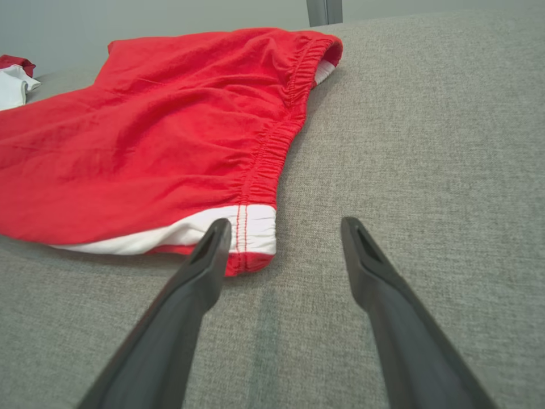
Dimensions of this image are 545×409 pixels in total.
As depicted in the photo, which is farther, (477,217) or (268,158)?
(268,158)

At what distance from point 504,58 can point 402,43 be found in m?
0.075

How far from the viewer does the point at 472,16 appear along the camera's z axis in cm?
24.0

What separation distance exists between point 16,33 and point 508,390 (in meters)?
1.064

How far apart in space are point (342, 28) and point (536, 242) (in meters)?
0.250

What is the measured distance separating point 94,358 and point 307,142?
0.166 metres

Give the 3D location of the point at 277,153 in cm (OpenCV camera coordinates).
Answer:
(0.3, -3.0, 16.6)

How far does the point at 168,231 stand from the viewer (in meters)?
0.148

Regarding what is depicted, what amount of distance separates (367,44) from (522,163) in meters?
0.166

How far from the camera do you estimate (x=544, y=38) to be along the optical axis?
0.197 m

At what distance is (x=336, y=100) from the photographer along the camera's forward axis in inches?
7.80

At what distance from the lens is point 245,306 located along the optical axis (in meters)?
0.131

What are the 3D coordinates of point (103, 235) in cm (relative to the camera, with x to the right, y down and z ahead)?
(-9.5, 1.7, 15.7)

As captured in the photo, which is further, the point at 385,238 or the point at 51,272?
the point at 51,272

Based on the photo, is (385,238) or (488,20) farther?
(488,20)

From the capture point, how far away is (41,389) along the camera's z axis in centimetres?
13.4

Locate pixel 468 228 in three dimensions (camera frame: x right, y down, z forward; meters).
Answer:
(0.091, 0.011, 0.127)

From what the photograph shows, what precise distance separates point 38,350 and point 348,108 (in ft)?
0.763

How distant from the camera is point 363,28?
0.264m

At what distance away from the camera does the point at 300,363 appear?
0.375 ft

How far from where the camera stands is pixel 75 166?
0.190 metres

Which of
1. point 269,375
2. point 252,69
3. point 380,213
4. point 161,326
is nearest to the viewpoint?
point 161,326

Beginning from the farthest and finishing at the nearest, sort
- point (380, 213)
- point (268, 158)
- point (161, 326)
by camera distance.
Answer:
1. point (268, 158)
2. point (380, 213)
3. point (161, 326)
